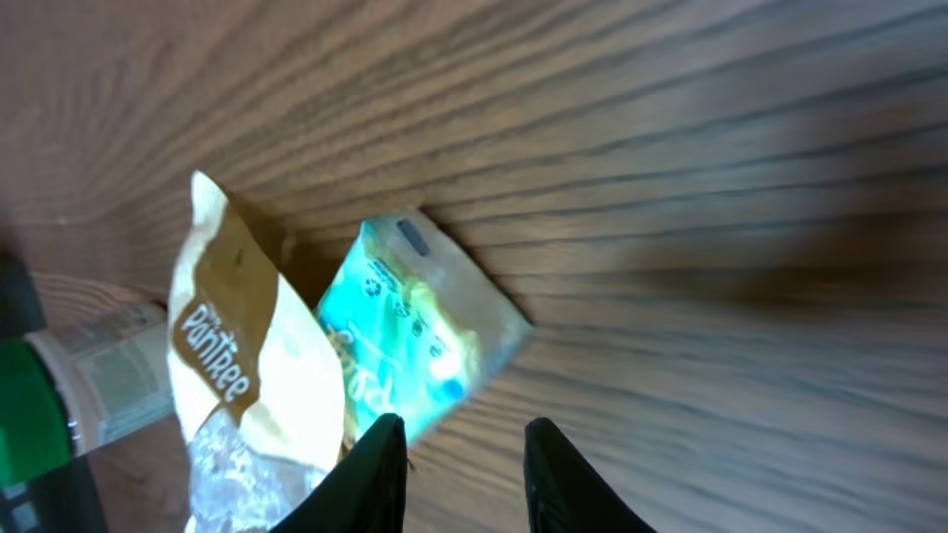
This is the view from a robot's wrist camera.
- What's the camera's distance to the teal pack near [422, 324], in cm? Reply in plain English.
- The estimated depth of the teal pack near [422, 324] from the camera is 12 cm.
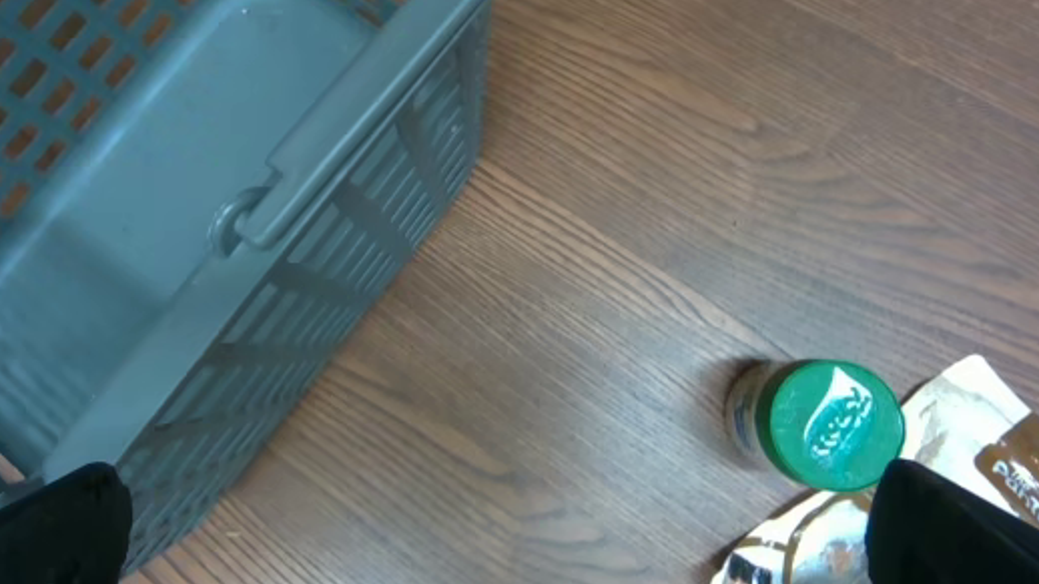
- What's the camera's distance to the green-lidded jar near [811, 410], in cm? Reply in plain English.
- The estimated depth of the green-lidded jar near [811, 410] from the camera is 32 cm.
